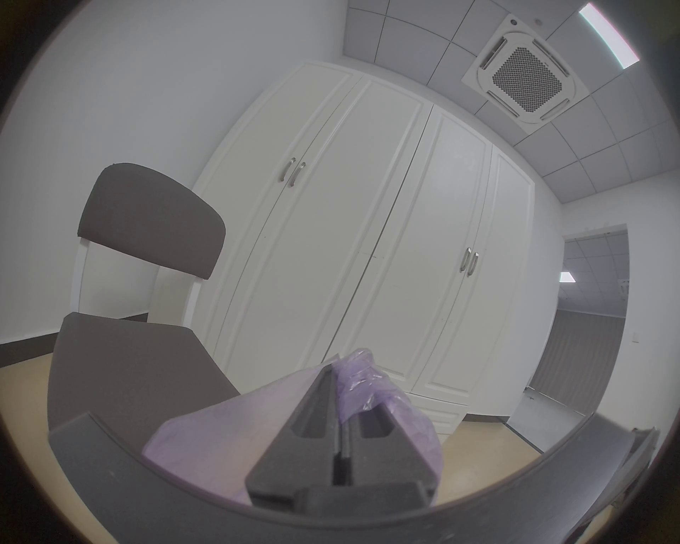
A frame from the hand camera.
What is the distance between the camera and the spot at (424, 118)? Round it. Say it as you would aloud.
Sixty-seven centimetres.

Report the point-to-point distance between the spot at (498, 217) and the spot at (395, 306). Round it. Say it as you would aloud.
Sixty-eight centimetres.

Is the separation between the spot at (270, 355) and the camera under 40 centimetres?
No.

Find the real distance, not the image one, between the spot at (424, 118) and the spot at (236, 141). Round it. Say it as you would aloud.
Eighty-seven centimetres.

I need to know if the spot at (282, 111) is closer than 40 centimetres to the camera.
No.

